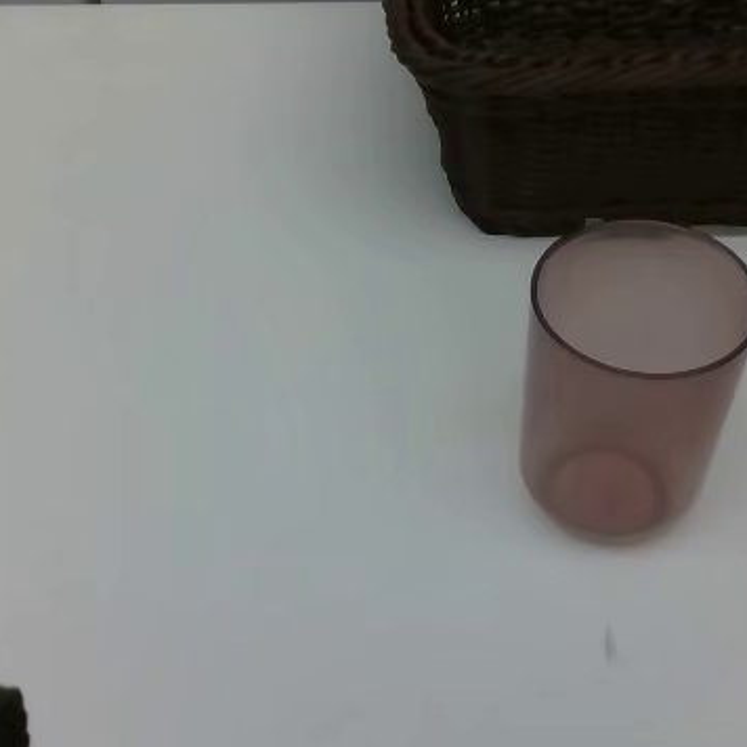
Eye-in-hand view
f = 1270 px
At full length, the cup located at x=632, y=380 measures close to 4 inches.
